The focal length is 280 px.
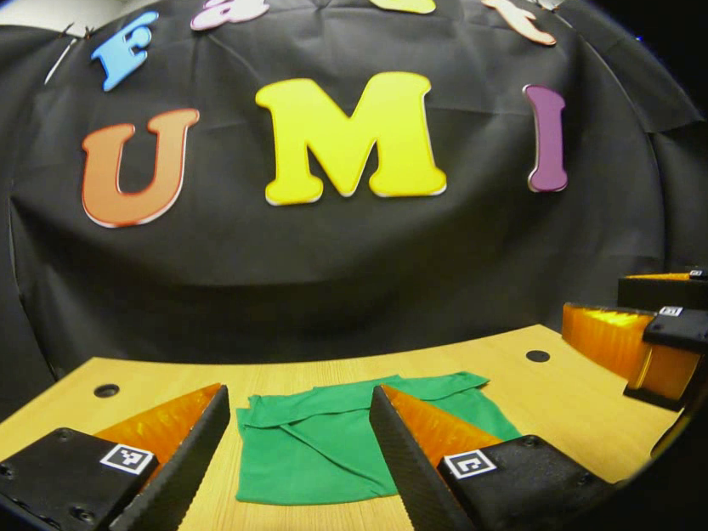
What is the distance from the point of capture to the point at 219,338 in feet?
1.555

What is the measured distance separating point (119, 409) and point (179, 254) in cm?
34.4

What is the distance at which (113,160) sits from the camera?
1.231 ft

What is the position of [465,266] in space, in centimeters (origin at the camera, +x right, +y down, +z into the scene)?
(23.5, -0.1, 53.8)

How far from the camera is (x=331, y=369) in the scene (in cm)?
44.9

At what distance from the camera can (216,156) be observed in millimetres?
442

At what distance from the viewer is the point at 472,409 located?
10.98 inches

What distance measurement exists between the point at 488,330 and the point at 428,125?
0.518m

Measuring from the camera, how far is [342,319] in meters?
0.507

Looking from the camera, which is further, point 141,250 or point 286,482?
point 141,250

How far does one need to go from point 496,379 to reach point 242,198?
0.564m

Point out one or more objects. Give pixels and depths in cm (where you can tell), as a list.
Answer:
- green shirt (321, 450): 23.2 cm
- table (576, 398)

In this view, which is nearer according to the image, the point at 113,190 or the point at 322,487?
the point at 322,487

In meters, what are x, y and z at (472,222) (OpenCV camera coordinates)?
(0.246, -0.102, 0.520)

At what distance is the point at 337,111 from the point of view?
448 millimetres

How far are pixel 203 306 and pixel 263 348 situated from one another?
153 mm

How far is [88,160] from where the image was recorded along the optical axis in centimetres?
34.8
